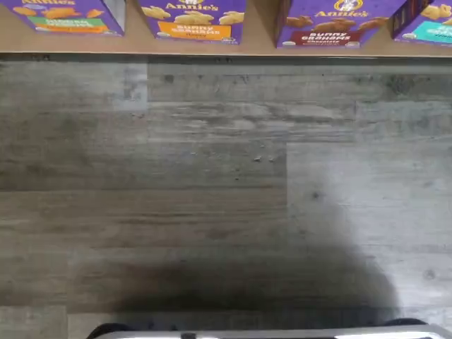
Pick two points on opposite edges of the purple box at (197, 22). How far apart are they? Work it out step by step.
True size ≈ 13.6 cm
Endpoints: (147, 22), (242, 22)
Size in pixels = 242 - 147 = 95 px
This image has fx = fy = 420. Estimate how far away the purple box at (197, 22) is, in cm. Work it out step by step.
Depth = focal length × true size / size in pixels = 420 × 13.6 / 95 = 60.1 cm
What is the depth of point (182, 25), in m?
0.61
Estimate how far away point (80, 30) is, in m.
0.66
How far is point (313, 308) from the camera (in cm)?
75.8
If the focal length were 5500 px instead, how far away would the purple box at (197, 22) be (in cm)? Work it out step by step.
Depth = focal length × true size / size in pixels = 5500 × 13.6 / 95 = 787.4 cm
